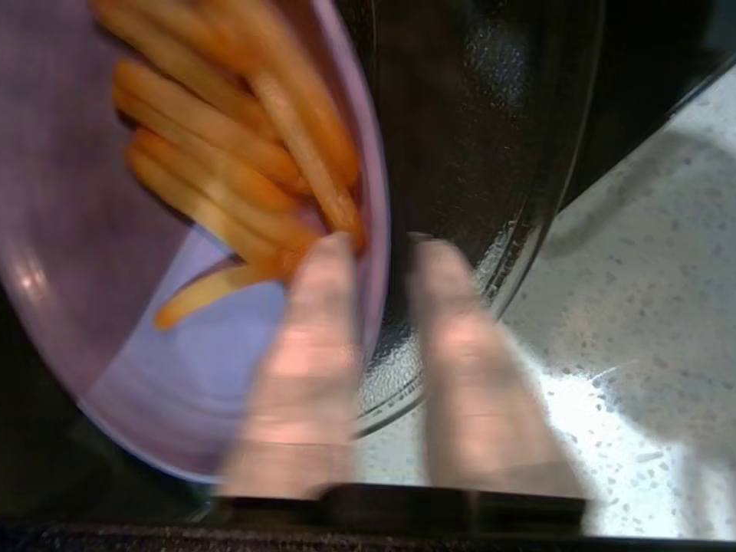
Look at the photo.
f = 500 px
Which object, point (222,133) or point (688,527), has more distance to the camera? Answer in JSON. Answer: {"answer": "point (688,527)"}
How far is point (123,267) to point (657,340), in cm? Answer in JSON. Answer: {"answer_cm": 19.8}
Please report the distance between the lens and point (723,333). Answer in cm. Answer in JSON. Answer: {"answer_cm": 16.2}
